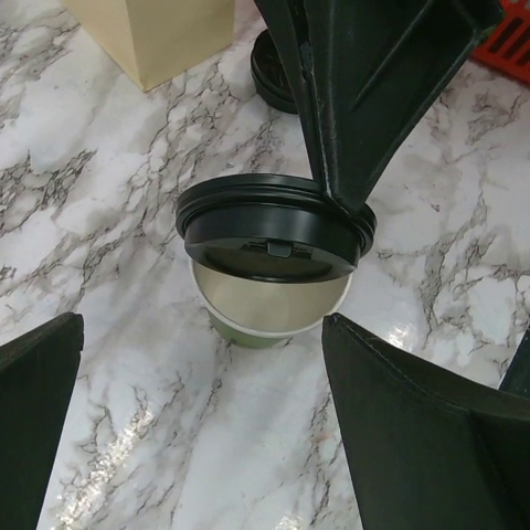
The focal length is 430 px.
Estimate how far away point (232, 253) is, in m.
0.187
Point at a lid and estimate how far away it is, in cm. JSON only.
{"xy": [274, 226], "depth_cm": 15.9}
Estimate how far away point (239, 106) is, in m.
0.403
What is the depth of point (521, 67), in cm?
41.2
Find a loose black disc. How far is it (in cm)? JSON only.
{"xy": [271, 69], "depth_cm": 38.9}
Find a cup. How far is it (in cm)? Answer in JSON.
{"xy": [271, 315], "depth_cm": 22.5}
